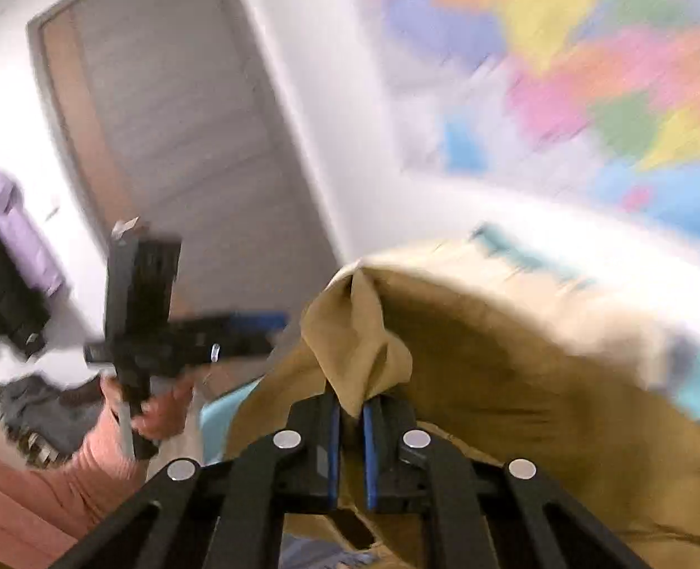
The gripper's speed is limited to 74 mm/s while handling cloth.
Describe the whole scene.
A black gripper is pinching a piece of mustard-brown fabric in an indoor room. On the left, a hand in a pink sleeve holds another black device, with a grey door behind it. Dark and purple items are at the far left, and a colourful print is on the white wall at the upper right.
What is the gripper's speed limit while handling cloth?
74 mm/s
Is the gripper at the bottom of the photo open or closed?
Closed on the fabric
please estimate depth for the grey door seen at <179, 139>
1149 millimeters.
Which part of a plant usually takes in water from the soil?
The roots
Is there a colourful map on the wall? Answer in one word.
Yes
